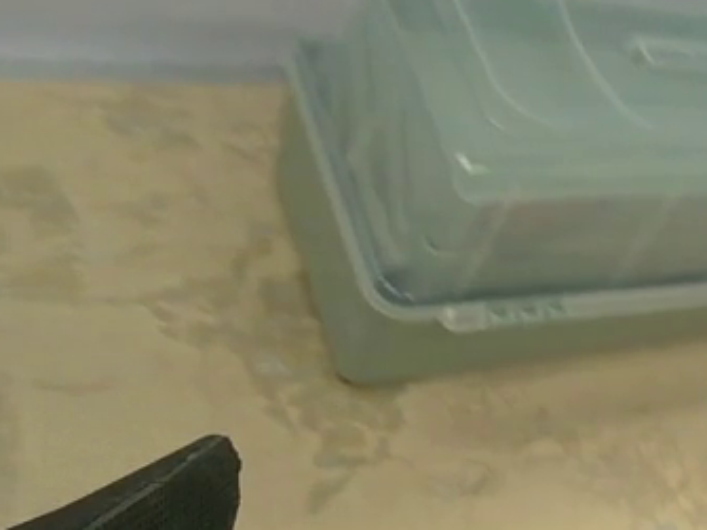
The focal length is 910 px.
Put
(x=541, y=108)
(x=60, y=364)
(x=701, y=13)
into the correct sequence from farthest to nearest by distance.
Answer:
(x=701, y=13) → (x=60, y=364) → (x=541, y=108)

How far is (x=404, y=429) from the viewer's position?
58.1 centimetres

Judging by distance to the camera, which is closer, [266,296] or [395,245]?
[395,245]

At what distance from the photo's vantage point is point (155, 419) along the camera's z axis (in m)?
0.54

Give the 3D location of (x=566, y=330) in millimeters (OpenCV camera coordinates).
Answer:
(142, 44, 591)

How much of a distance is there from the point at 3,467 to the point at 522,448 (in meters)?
0.30

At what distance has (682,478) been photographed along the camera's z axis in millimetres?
616

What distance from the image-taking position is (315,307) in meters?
0.62

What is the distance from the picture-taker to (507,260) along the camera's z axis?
496 mm

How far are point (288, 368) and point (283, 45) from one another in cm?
27.5

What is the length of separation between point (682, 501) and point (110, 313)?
0.39 m

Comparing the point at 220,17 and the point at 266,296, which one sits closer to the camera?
the point at 266,296

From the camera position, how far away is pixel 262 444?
0.55m

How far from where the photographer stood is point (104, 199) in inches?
24.60

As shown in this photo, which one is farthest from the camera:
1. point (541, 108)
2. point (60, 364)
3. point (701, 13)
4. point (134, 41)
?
point (134, 41)

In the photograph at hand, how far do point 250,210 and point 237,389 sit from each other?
140 millimetres

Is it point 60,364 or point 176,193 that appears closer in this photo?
point 60,364

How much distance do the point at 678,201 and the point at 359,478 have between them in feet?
0.82

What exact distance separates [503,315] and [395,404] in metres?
0.12

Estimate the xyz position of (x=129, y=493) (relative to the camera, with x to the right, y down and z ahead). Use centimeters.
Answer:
(-2.6, 2.7, 11.5)

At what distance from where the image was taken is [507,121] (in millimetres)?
451

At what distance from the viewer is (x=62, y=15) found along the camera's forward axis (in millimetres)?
673

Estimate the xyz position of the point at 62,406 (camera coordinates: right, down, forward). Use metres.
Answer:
(-0.152, 0.077, 0.534)
